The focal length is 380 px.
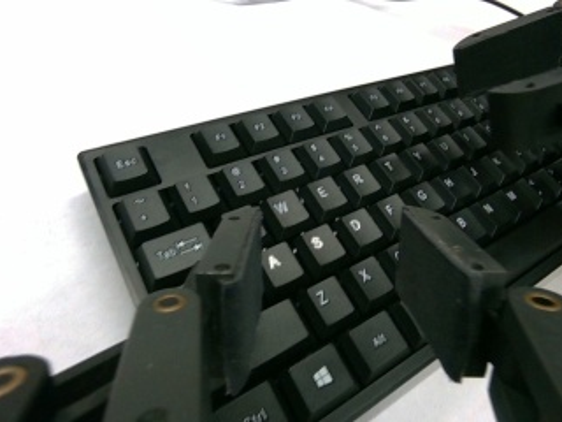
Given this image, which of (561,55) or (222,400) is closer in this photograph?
(222,400)

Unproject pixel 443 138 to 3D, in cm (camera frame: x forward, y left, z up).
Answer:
(18.8, -8.2, 3.7)

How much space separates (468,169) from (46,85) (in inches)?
8.14

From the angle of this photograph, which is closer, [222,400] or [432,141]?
[222,400]

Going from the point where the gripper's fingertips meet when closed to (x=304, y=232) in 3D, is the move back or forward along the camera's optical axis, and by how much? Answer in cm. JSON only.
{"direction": "forward", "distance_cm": 3.0}

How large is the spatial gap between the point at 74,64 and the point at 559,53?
22.5cm

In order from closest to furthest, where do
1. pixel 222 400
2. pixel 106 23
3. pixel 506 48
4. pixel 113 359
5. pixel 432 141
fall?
pixel 113 359, pixel 222 400, pixel 506 48, pixel 432 141, pixel 106 23

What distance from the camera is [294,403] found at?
0.12 m

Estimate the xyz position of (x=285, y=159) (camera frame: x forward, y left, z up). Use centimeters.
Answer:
(15.9, -0.2, 2.2)

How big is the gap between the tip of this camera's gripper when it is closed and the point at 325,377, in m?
0.04

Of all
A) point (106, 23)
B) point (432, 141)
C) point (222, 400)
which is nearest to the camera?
point (222, 400)

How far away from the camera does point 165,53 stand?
0.22 metres

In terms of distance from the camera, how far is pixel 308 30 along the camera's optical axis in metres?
0.26

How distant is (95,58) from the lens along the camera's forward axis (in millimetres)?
203

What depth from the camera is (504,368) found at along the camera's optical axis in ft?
0.21

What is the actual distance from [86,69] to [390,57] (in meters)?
0.19

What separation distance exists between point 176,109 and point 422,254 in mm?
150

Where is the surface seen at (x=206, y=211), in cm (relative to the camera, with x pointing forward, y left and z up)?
(14.1, 2.7, 0.0)

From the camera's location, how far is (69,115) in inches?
7.06

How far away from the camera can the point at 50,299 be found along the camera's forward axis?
5.27 inches

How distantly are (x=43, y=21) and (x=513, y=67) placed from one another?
9.32 inches

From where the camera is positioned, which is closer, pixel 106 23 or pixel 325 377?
pixel 325 377

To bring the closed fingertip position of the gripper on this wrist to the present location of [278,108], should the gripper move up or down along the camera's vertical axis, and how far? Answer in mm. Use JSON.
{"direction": "up", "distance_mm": 56}

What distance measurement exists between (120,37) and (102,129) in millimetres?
71

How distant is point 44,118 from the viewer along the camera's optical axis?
0.576 ft

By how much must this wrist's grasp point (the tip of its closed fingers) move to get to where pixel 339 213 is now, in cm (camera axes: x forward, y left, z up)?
(4.2, -0.9, 0.6)

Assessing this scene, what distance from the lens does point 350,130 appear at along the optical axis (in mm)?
177
